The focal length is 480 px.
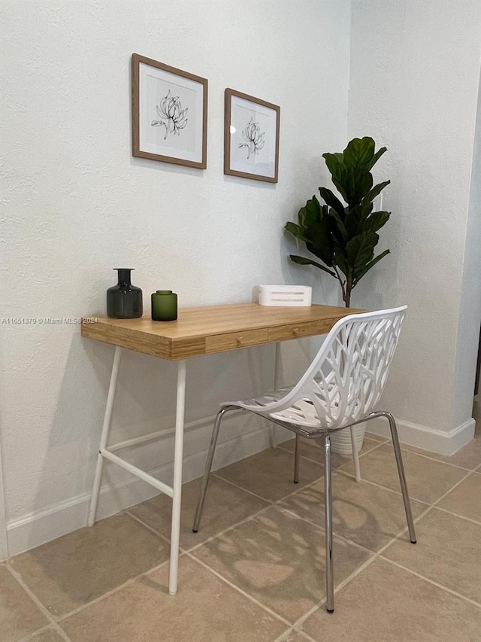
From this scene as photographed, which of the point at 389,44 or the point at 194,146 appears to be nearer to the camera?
the point at 194,146

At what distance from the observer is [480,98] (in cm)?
205

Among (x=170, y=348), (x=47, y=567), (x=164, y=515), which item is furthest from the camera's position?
(x=164, y=515)

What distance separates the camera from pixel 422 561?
1.48 metres

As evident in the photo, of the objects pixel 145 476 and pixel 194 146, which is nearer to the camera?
pixel 145 476

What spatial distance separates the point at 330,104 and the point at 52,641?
2.39m

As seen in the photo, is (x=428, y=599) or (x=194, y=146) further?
(x=194, y=146)

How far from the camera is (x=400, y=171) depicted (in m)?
2.30

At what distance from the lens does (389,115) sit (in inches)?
91.4

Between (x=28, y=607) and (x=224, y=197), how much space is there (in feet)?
4.91

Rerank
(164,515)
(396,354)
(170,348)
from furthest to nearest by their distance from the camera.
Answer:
(396,354) → (164,515) → (170,348)

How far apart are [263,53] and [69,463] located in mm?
1767

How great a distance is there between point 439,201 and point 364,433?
1209 mm

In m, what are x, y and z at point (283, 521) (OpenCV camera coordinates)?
(0.15, 0.70, 1.67)

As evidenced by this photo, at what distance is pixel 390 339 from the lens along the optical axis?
1391mm

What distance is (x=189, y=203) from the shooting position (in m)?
1.80

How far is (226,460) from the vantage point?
2.11 m

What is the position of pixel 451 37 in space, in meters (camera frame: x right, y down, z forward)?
(0.92, -1.23, 2.08)

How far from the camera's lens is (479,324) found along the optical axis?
96.0 inches

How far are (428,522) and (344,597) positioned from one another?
0.54 metres

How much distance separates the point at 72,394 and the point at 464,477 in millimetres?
1641

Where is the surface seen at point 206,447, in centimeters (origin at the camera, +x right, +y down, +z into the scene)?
(-14, 53, 201)

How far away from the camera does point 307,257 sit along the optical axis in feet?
7.81
